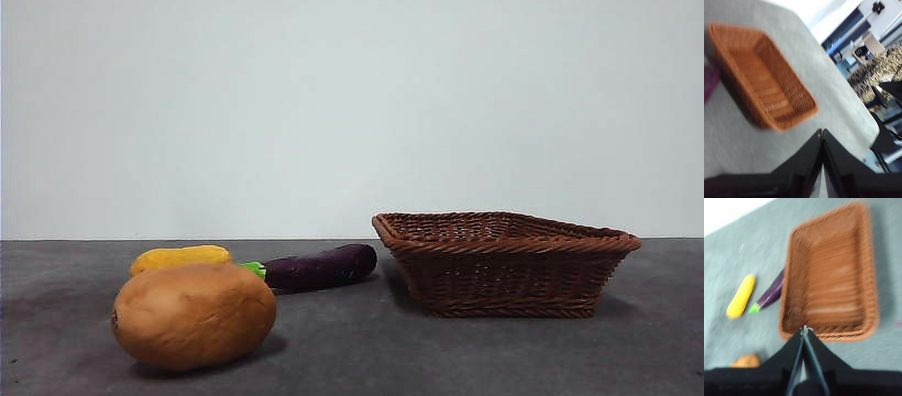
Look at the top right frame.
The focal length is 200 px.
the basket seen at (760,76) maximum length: 27.9 cm.
